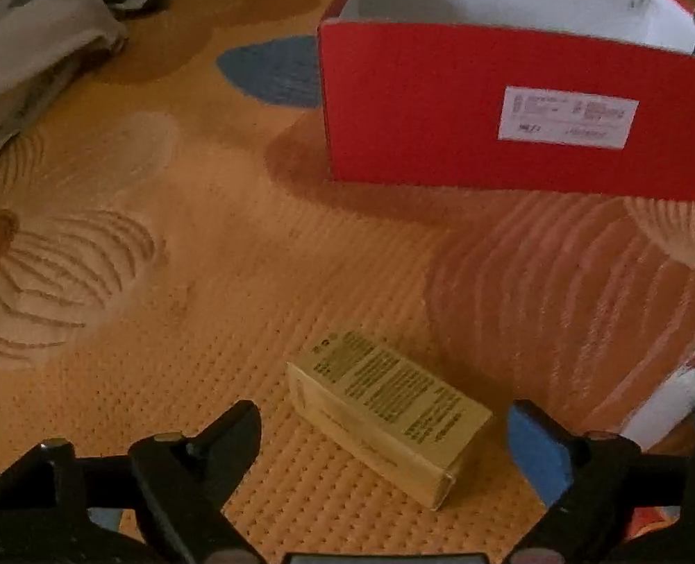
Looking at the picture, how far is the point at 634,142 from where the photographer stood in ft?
0.88

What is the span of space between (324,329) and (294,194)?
10.8cm

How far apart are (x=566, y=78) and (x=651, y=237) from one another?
105mm

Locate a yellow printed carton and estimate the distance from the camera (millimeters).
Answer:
[391, 413], 169 millimeters

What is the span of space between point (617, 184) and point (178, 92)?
38.3cm

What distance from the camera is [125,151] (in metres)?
0.39

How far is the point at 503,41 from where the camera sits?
236mm

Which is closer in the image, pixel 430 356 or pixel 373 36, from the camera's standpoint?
pixel 430 356

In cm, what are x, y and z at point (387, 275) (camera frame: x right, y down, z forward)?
(2.0, -0.3, 25.4)

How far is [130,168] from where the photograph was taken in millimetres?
365

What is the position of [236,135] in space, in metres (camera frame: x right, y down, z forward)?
(-0.084, -0.110, 0.375)

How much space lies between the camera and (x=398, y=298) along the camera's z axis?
0.24 meters

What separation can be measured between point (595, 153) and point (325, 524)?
0.25 meters

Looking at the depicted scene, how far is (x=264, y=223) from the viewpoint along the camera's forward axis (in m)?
0.29

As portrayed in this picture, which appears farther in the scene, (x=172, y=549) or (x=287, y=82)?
(x=287, y=82)

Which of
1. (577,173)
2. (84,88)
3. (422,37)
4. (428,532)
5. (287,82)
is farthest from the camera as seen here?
(84,88)

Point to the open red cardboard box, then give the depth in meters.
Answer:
[530,115], 0.268 meters

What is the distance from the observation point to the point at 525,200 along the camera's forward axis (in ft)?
0.98

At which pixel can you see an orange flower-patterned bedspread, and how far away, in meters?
(183, 184), 0.337 meters

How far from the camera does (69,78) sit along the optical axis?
20.36 inches
